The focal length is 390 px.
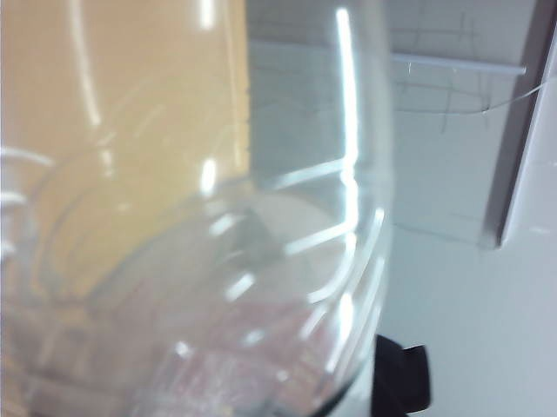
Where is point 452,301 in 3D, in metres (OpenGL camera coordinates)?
(0.674, -0.377, -1.581)

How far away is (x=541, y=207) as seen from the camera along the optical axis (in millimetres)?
1445

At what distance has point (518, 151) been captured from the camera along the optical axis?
1.443 meters

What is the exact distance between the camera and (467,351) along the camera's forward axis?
1.594m

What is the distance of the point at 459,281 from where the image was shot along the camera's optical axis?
5.125 feet

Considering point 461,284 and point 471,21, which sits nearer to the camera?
point 471,21

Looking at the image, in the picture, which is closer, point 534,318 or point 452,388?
point 534,318

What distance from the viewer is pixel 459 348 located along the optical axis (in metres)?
1.600

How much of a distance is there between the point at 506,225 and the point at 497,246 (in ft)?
0.286

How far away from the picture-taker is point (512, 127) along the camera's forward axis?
4.719ft

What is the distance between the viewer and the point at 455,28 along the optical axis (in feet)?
4.708

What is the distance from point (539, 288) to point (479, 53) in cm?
89.7

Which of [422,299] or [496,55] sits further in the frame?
[422,299]

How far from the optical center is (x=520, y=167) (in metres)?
1.440

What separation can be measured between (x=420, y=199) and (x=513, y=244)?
0.371m

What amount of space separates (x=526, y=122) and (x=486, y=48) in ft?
0.996

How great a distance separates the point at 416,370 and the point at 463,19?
1.206m

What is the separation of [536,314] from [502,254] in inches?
10.28

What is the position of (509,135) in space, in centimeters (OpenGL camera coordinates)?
(82.0, 26.2, -144.4)

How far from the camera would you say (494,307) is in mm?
1540

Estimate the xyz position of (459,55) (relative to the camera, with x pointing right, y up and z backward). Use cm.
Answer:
(64.1, 55.4, -144.6)
